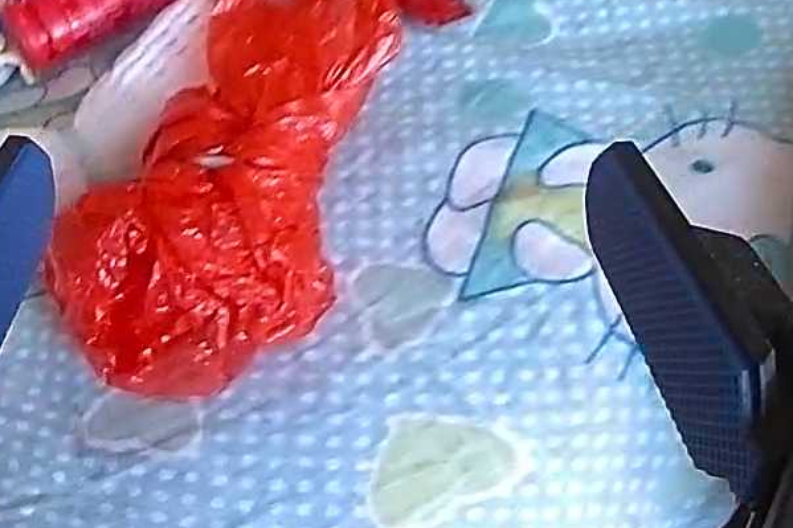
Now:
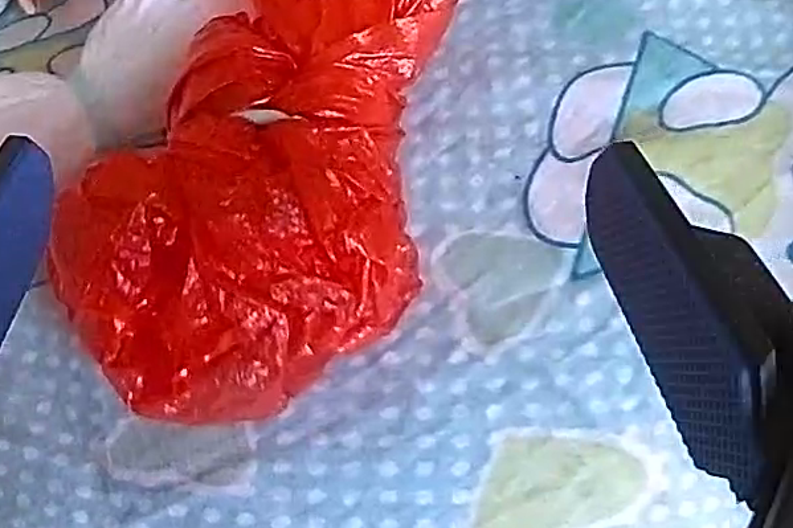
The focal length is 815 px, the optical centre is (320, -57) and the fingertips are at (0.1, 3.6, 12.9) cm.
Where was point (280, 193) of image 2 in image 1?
[226, 216]
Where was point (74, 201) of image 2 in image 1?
[70, 218]
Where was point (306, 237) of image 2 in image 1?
[243, 249]
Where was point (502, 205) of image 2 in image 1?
[406, 243]
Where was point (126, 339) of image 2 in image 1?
[104, 325]
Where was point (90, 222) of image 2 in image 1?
[82, 232]
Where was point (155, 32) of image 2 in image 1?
[135, 100]
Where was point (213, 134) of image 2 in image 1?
[177, 174]
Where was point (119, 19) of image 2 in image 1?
[106, 89]
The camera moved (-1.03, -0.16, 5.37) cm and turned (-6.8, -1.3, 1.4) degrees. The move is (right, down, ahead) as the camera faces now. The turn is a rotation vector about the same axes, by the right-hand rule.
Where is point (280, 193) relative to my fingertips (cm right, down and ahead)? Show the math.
Same point in image 1: (226, 216)
Lens distortion: too large to triangulate
Depth by eye ≈ 14.4 cm
Right of the camera ≈ -0.7 cm
Down from the camera ≈ 4.6 cm
Offset = (right, down, depth) − fingertips = (-0.7, 4.6, 14.4) − (0.1, 3.6, 12.9) = (-0.8, 1.0, 1.5) cm
Between the fingers? maybe
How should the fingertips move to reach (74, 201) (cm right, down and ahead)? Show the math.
Same point in image 1: (70, 218)
Lens distortion: too large to triangulate
Depth by eye ≈ 15.0 cm
Right of the camera ≈ -4.9 cm
Down from the camera ≈ 5.1 cm
Offset = (right, down, depth) − fingertips = (-4.9, 5.1, 15.0) − (0.1, 3.6, 12.9) = (-5.0, 1.5, 2.1) cm
Between the fingers? no
